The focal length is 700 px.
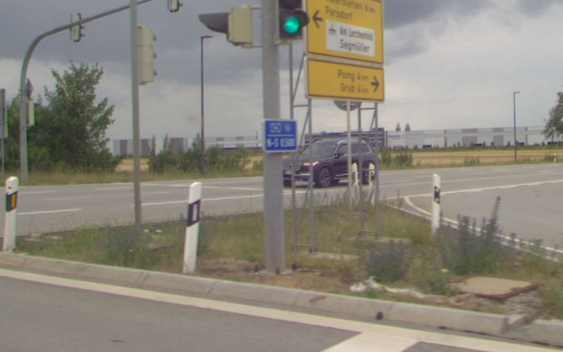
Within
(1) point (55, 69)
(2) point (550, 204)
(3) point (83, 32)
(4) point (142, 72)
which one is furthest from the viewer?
(1) point (55, 69)

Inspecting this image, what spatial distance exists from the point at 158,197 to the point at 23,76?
11289mm

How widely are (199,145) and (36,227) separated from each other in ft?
97.8

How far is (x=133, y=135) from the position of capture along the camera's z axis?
39.0 feet

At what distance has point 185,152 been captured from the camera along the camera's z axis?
42.7m

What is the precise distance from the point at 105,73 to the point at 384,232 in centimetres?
3148

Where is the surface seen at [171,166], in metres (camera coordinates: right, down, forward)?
(-6.28, -0.58, 41.45)

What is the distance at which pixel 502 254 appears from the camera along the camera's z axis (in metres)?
8.18

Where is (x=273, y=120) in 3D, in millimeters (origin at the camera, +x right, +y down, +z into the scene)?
(-79, -603, 7770)

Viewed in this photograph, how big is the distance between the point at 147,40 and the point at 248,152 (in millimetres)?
34071

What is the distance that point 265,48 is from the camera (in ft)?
25.8

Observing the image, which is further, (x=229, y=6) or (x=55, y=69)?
(x=55, y=69)

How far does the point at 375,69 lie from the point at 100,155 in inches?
1215

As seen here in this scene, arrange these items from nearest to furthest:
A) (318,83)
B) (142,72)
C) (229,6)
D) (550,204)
(229,6), (318,83), (142,72), (550,204)

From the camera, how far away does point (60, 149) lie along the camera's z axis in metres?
39.0

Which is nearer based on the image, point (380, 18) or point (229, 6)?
point (229, 6)

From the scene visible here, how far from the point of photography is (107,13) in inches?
1004

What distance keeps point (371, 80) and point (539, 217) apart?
21.1 ft

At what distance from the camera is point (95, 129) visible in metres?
39.4

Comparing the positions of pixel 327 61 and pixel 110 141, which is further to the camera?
pixel 110 141

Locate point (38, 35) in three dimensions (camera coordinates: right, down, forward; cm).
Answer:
(-940, -531, 2821)

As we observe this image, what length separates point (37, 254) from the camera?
9.91 metres

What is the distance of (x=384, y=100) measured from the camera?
11.7 m
